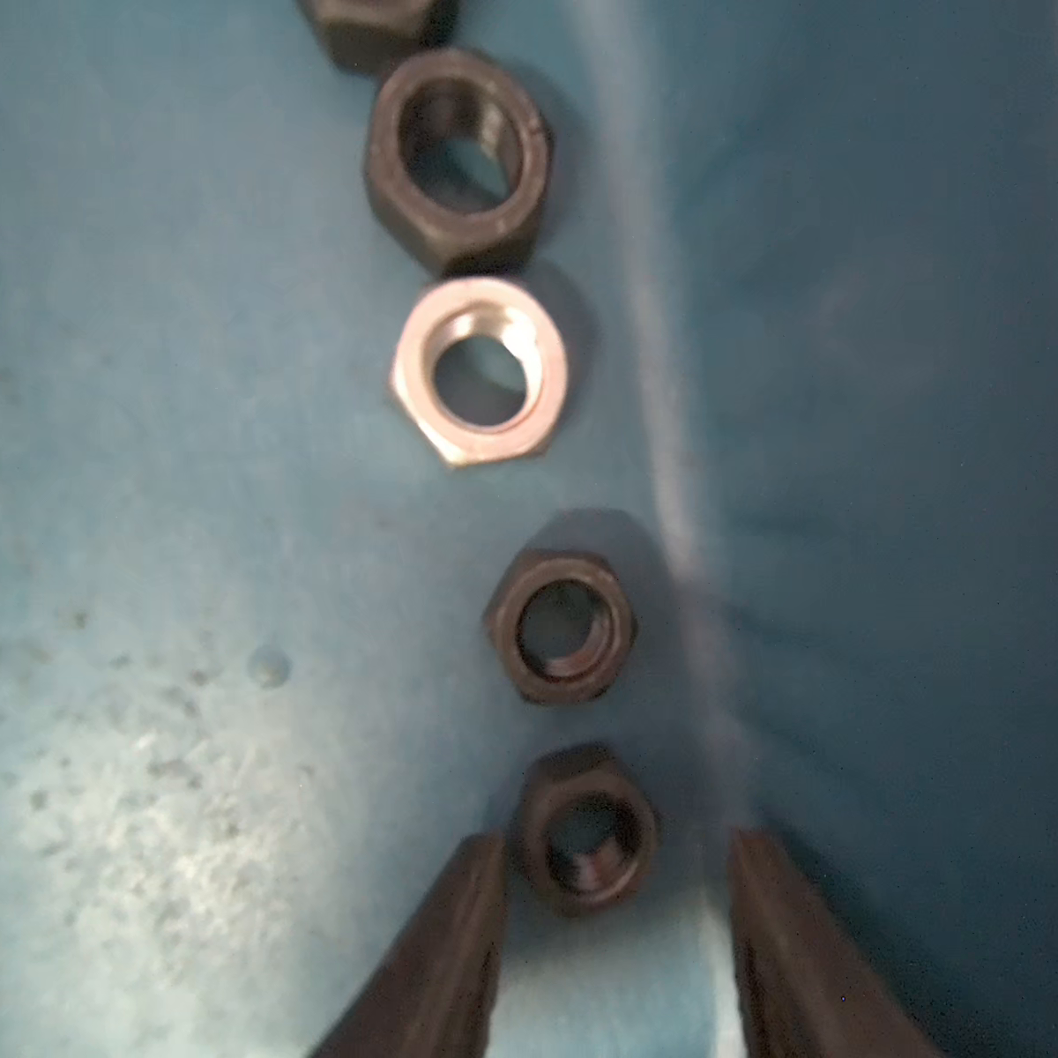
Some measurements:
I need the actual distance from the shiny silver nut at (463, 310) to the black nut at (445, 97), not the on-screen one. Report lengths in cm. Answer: 2.9 cm
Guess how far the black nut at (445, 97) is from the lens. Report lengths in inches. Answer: 3.4 in
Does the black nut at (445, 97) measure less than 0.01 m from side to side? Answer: no
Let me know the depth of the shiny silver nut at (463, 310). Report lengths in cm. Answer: 8.9 cm
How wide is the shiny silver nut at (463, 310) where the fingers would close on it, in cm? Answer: 2.6 cm
